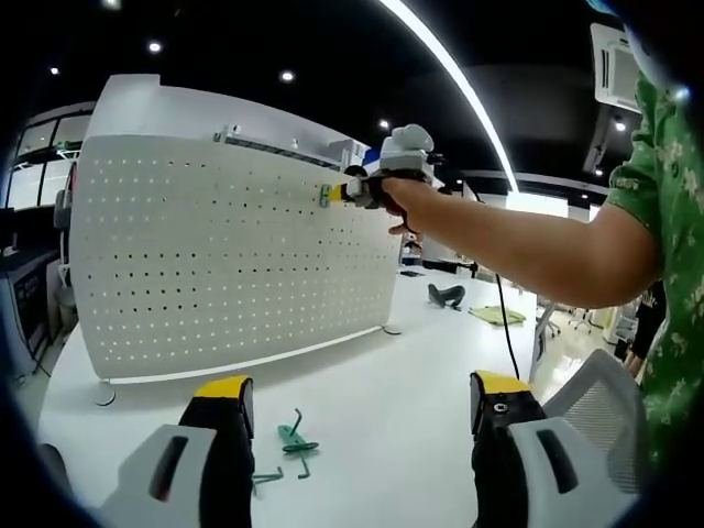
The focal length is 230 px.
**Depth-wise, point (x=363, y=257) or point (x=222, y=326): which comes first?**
point (x=222, y=326)

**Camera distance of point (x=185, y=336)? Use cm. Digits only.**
27.8

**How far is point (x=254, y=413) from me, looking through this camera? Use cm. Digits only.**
25.9

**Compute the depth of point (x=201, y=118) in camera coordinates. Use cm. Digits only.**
174.9

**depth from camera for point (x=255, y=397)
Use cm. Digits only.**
29.2

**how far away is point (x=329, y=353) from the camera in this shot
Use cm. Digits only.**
46.9

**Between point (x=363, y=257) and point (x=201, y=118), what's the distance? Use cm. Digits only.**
271.8

